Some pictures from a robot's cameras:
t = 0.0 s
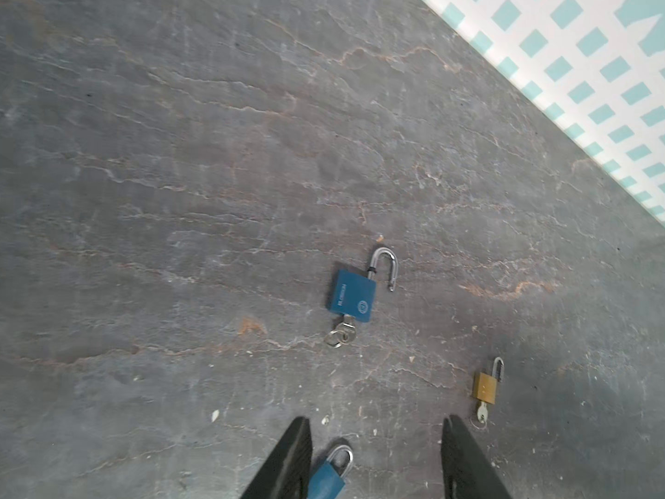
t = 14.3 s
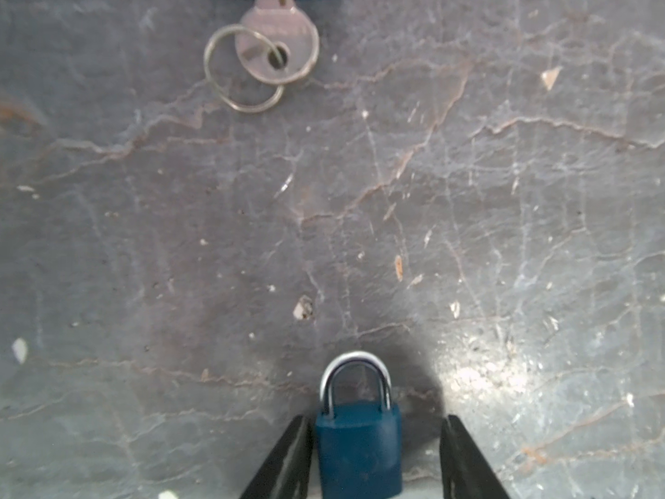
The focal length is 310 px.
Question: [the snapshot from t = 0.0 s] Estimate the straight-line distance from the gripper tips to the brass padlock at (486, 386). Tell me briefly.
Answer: The gap from the gripper tips to the brass padlock at (486, 386) is around 265 mm.

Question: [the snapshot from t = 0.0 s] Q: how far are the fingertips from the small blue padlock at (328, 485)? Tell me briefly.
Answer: The small blue padlock at (328, 485) lies roughly 173 mm from the fingertips.

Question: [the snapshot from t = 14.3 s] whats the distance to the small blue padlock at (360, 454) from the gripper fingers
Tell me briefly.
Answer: The small blue padlock at (360, 454) sits 8 mm from the gripper's fingertips.

